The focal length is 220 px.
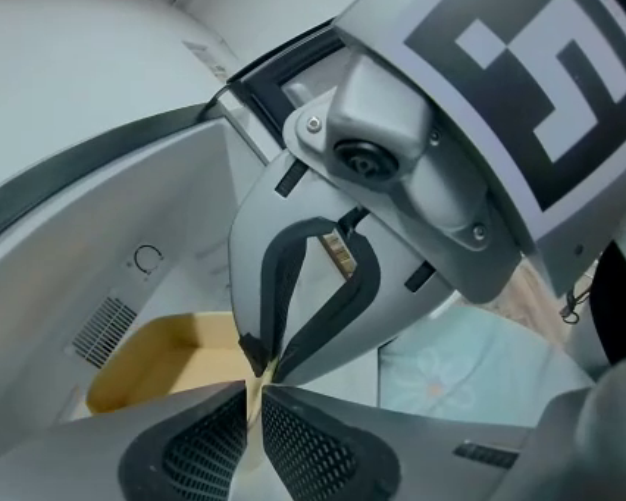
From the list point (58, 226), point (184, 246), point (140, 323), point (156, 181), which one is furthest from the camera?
point (184, 246)

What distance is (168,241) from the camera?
297 millimetres

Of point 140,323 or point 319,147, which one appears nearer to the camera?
point 319,147

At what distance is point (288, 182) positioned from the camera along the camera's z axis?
0.104m

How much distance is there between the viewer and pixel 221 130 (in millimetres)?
202

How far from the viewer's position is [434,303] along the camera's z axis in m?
0.105

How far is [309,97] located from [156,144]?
0.161m

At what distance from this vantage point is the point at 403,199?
0.297 feet

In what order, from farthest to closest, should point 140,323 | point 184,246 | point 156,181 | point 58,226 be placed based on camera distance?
1. point 184,246
2. point 140,323
3. point 156,181
4. point 58,226

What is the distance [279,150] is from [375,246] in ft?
0.556

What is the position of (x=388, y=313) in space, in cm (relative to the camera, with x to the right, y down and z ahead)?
(3.9, 3.1, 11.0)

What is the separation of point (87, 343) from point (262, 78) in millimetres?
347

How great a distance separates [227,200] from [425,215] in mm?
234

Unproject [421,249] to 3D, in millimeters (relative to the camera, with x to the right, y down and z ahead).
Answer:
(48, -1, 99)

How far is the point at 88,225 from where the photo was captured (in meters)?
0.089

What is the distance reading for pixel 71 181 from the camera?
63 mm

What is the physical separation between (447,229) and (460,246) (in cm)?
1.7

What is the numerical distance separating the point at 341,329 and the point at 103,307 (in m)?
0.280

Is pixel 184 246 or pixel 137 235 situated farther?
pixel 184 246

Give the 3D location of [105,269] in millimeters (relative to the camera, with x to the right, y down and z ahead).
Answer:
(-255, 19, 198)

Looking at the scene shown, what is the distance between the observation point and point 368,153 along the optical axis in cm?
6.9

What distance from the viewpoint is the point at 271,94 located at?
0.639 feet

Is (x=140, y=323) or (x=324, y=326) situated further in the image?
(x=140, y=323)
